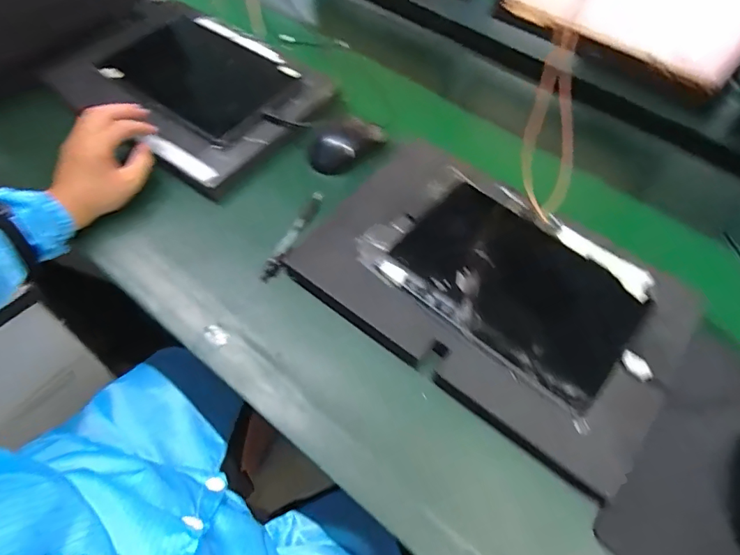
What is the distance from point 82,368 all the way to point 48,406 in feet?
0.263

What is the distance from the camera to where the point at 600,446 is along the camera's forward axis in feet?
1.358

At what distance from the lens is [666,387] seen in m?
0.447

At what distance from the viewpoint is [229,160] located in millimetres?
580

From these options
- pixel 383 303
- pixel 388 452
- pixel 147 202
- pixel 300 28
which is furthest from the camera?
pixel 300 28

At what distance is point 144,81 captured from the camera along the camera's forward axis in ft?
2.061

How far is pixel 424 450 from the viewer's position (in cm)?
44.6

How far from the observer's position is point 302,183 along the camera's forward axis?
58.1cm

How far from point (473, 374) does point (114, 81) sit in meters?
0.618

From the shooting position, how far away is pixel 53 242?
1.604 ft

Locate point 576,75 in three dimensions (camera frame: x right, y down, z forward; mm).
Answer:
(342, -335, 777)

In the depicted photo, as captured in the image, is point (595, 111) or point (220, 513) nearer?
point (220, 513)

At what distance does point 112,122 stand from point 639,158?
0.823 meters

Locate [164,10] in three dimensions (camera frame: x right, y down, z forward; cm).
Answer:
(-32.2, -41.6, 71.6)

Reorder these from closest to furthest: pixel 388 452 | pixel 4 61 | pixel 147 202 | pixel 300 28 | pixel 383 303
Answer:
pixel 388 452 < pixel 383 303 < pixel 147 202 < pixel 4 61 < pixel 300 28

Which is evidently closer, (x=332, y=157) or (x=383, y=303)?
(x=383, y=303)

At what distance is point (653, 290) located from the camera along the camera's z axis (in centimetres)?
50.4

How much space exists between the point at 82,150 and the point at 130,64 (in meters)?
0.211

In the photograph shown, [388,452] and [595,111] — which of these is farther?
[595,111]

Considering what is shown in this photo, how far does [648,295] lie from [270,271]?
1.355 feet

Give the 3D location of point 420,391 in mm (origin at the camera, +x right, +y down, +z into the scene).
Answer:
(51, 114, 466)

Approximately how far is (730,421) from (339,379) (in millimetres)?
393

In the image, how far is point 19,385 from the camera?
0.771 metres
